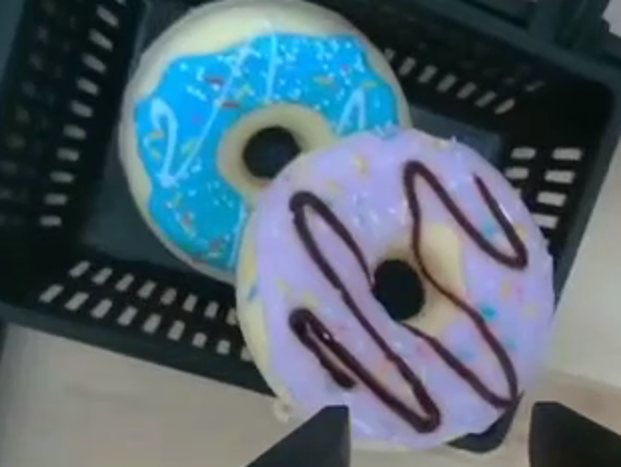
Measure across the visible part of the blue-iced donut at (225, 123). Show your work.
Actual size ≈ 7.6 cm
Opposite edges: (138, 208), (348, 22)
Apparent size = sqrt((348 - 138)^2 + (208 - 22)^2) = 281 px
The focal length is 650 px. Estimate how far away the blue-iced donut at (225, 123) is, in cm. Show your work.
Depth = focal length * actual size / apparent size = 650 * 7.6 / 281 = 17.6 cm
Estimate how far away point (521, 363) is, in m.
0.164
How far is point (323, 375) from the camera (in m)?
0.150
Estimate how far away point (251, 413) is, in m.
0.233
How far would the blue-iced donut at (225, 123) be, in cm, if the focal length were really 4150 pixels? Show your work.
Depth = focal length * actual size / apparent size = 4150 * 7.6 / 281 = 112.2 cm
